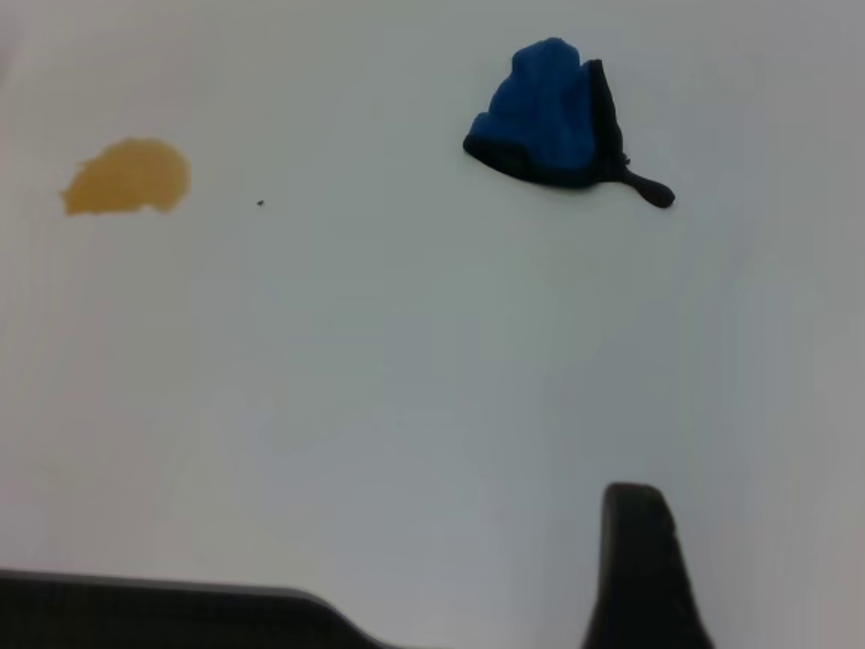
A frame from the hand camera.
130mm of clearance, enough for the stain @ [141, 171]? Write 1 for yes and 0 for no.
1
At what distance from the camera does the stain @ [141, 171] appear, in mm? A rough figure will do.
614mm
